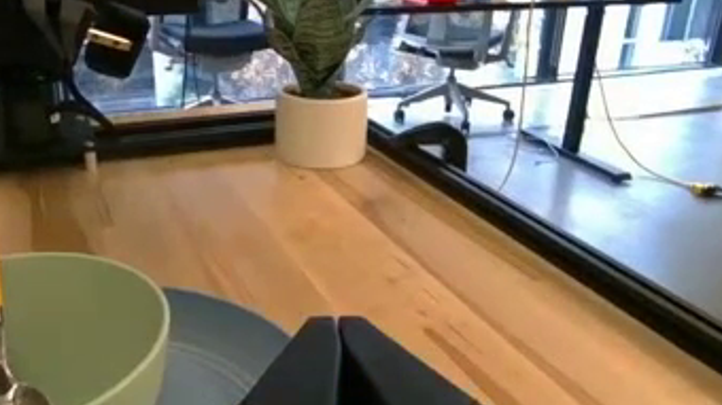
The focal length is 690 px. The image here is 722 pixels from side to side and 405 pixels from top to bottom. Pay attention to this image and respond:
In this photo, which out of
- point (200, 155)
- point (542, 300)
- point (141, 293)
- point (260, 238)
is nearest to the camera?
point (141, 293)

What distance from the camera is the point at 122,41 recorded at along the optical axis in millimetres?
596

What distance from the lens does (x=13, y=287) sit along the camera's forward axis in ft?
1.126

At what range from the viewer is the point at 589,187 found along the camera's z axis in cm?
318.8

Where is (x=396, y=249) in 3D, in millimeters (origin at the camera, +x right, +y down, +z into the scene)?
(27, 38, 569)

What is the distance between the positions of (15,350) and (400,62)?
3451 mm

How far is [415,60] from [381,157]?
3.019 metres

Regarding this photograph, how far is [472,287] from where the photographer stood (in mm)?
517

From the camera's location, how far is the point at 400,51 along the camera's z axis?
364.6 cm

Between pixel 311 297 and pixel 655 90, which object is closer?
pixel 311 297

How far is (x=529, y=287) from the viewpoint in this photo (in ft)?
1.715

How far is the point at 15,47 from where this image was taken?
1.674 ft

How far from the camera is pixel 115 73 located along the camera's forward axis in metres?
0.608

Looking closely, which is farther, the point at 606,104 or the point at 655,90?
the point at 655,90

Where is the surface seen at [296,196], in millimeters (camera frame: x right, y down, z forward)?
(-63, -6, 658)

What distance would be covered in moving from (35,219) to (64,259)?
0.259m

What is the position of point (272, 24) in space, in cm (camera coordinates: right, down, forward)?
(-9.2, -18.3, 70.9)

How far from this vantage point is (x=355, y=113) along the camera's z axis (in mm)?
736

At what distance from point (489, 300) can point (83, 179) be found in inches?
16.30

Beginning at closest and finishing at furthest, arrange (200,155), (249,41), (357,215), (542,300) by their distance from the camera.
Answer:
(542,300), (357,215), (200,155), (249,41)

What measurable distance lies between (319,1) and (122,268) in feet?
1.376

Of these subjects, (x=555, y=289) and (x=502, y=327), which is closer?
(x=502, y=327)

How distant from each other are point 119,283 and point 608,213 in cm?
283.3
